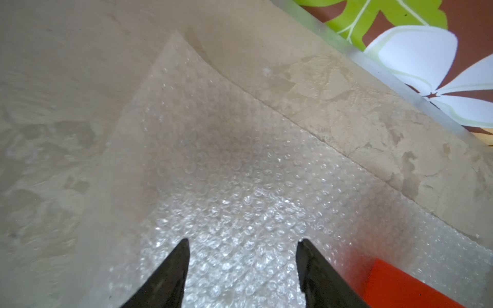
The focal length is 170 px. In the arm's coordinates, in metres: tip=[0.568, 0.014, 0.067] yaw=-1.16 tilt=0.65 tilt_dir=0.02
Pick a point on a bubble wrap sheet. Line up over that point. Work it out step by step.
Bubble wrap sheet: at (213, 172)
Where the gripper would land: (230, 226)
Error right in the picture ≈ -0.014 m
Error up in the picture ≈ 0.040 m
Picture right, in the arm's axes = (cos(yaw), sin(yaw)) = (cos(-1.16), sin(-1.16)) = (0.399, -0.917)
Picture up, in the arm's axes = (-sin(yaw), cos(yaw)) = (0.917, 0.399)
Move = error right × picture right + error up × picture up = -0.014 × (0.399, -0.917) + 0.040 × (0.917, 0.399) = (0.031, 0.029) m
New position = tip + move = (0.568, 0.014) + (0.031, 0.029) = (0.599, 0.043) m
Distance to move = √(0.031² + 0.029²) = 0.042 m
Lined up before the move (within 0.02 m)? 0.042 ≥ 0.02, so no
